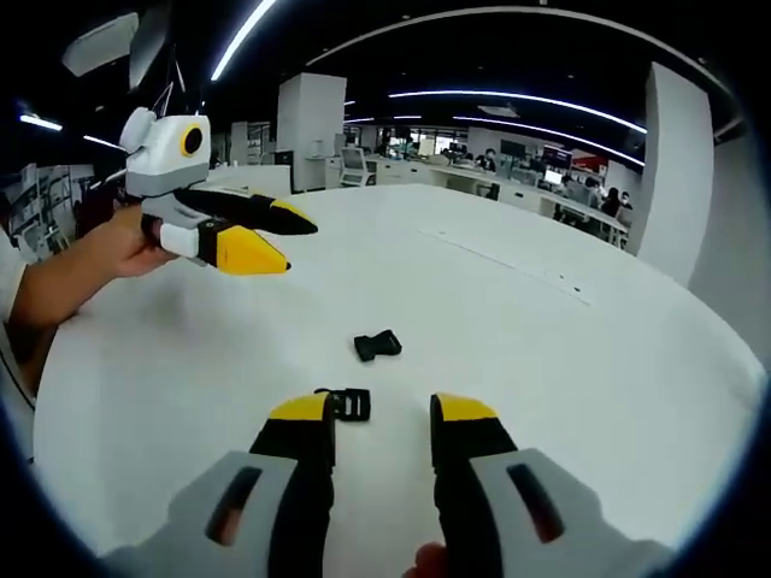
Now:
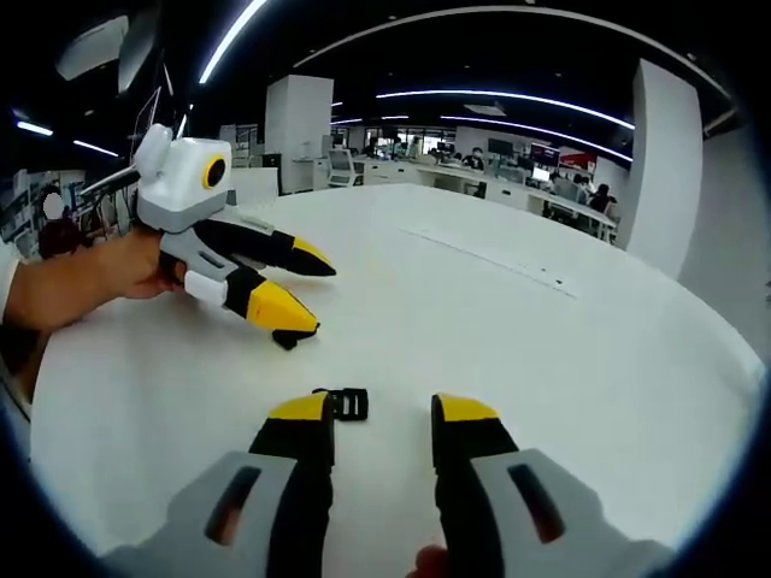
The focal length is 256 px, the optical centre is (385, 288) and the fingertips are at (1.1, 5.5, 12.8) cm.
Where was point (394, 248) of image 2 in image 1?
[406, 249]
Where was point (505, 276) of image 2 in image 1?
[517, 280]
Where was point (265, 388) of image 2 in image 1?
[269, 389]
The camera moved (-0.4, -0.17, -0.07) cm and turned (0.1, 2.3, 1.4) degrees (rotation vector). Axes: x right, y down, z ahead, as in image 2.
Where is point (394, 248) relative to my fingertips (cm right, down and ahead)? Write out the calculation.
In image 1: (406, 249)
Lens distortion: small
With the camera's turn undone = (406, 249) rotated by (-0.1, -2.3, -1.4) degrees = (395, 249)
Parallax in x = 395 − 394 = 1 px, too small to triangulate
Estimated depth ≈ 34.1 cm
Right of the camera = (x − centre x) × depth ÷ focal length = (394 − 385) × 34.1 ÷ 256 = 1.2 cm
Down from the camera = (y − centre y) × depth ÷ focal length = (248 − 288) × 34.1 ÷ 256 = -5.3 cm
Offset = (right, down, depth) − fingertips = (1.2, -5.3, 34.1) − (1.1, 5.5, 12.8) = (0.1, -10.8, 21.3) cm
Between the fingers? no
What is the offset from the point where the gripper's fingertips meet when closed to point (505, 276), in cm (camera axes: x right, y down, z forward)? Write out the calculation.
In image 1: (517, 280)
Lens distortion: small
With the camera's turn undone = (517, 280) rotated by (-0.1, -2.3, -1.4) degrees = (504, 278)
Parallax in y = 278 − 276 = 2 px, too small to triangulate
Estimated depth ≈ 29.1 cm
Right of the camera ≈ 14.9 cm
Down from the camera ≈ -1.5 cm
Offset = (right, down, depth) − fingertips = (14.9, -1.5, 29.1) − (1.1, 5.5, 12.8) = (13.8, -7.0, 16.3) cm
Between the fingers? no
